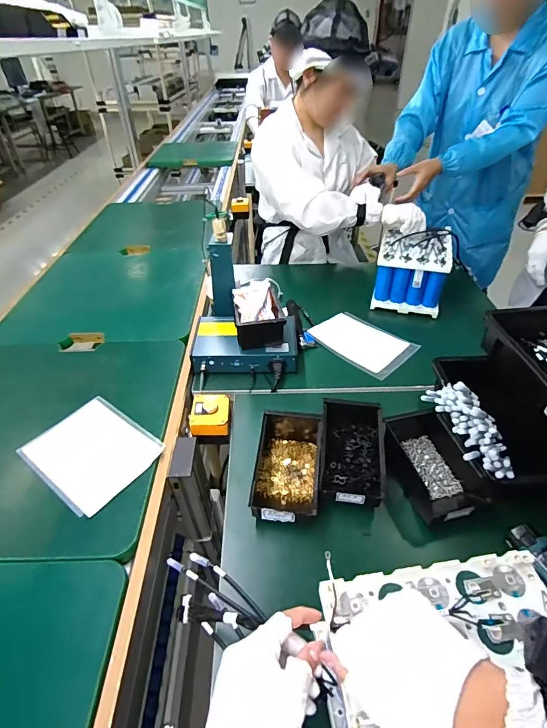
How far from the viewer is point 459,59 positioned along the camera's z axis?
115.6 cm

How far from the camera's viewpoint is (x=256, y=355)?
0.82m

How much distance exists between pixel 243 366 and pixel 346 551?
0.41 m

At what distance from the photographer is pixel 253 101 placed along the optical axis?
2.15 meters

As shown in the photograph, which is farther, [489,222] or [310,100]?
[489,222]

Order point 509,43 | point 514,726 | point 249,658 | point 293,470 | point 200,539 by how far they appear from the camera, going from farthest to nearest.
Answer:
1. point 509,43
2. point 200,539
3. point 293,470
4. point 249,658
5. point 514,726

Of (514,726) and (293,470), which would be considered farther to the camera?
(293,470)

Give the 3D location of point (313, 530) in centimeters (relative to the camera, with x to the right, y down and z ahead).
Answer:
(6.0, 25.5, 58.9)

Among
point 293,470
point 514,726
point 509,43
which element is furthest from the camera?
point 509,43

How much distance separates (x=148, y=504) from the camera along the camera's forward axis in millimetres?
584

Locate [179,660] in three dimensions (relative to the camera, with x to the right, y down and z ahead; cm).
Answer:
(-17.9, 56.6, 73.4)

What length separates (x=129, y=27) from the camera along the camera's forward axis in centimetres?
175.1

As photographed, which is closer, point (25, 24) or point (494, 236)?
point (25, 24)

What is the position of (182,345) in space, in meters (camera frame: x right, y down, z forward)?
(-0.204, -0.041, 0.866)

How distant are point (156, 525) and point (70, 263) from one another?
1.10 metres

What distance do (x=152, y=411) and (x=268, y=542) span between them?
31.3cm

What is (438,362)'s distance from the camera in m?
0.77

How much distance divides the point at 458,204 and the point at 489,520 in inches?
44.59

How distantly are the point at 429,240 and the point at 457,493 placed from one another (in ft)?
2.14

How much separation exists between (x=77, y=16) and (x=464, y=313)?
1.31 metres

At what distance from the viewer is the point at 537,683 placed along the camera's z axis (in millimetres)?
259

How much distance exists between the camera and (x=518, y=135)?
1069 mm

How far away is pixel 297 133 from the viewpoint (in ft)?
3.44
